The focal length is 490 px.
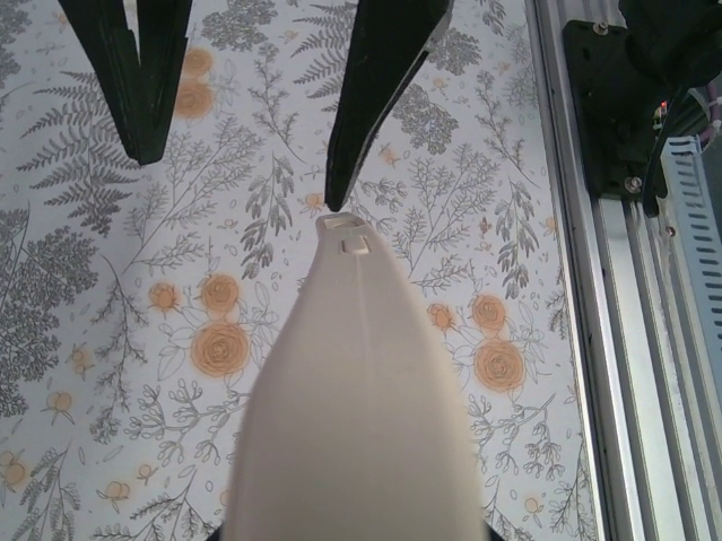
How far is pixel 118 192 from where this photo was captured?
36.4 centimetres

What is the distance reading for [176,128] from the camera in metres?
0.39

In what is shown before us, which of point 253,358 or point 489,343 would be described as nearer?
point 253,358

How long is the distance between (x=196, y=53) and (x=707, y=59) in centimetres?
39.8

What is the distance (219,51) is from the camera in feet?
1.40

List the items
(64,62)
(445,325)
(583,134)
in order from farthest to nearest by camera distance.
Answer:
(583,134) > (64,62) > (445,325)

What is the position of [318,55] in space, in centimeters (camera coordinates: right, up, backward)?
(-3.9, 19.5, -44.2)

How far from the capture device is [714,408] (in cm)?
37.9

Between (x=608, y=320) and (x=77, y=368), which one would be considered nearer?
(x=77, y=368)

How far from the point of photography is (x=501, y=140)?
442 millimetres

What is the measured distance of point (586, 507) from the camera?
1.120 ft

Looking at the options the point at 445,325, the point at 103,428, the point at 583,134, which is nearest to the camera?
the point at 103,428

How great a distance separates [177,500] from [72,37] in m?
0.38

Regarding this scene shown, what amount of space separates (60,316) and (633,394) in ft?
1.38

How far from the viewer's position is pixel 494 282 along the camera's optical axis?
0.39m

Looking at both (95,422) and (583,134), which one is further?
(583,134)

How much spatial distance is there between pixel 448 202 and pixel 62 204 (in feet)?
0.98

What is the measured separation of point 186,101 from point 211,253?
14.0 cm

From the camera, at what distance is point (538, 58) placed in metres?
0.49

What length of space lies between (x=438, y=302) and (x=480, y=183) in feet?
0.38

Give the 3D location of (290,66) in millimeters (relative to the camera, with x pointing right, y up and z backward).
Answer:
(-63, 182, -433)

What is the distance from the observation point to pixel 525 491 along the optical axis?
338mm

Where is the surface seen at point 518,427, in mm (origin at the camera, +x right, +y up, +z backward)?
(112, -112, -353)
